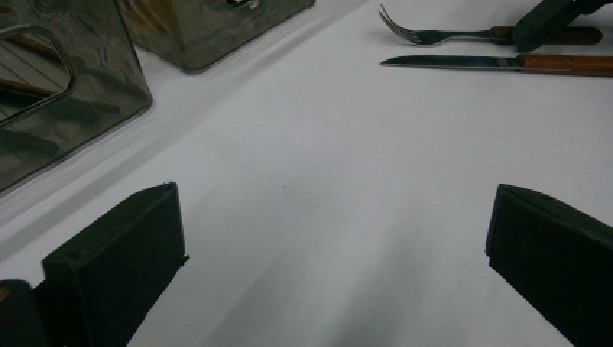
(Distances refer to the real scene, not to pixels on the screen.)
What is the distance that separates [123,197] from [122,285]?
10.1cm

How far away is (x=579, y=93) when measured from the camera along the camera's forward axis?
0.743ft

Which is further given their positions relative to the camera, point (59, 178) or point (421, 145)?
point (421, 145)

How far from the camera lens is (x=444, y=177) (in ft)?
0.558

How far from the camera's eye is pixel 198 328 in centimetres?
11.7

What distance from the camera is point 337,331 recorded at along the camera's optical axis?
0.120 metres

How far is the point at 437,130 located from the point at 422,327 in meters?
0.117

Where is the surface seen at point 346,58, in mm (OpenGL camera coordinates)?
(29, 86, -233)

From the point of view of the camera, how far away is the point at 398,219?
0.499 feet

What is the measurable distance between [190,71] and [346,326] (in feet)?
0.584

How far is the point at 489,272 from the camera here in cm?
13.8

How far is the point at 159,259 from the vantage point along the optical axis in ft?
0.240

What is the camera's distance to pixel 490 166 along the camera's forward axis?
0.177 metres

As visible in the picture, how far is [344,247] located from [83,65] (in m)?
0.146

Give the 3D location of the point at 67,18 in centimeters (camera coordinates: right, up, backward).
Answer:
(-9.9, 6.4, -12.9)

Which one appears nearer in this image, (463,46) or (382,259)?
(382,259)

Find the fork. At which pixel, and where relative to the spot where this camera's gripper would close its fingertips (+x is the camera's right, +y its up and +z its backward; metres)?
[435, 32], offset (0.098, 0.125, -0.146)

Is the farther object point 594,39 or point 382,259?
point 594,39
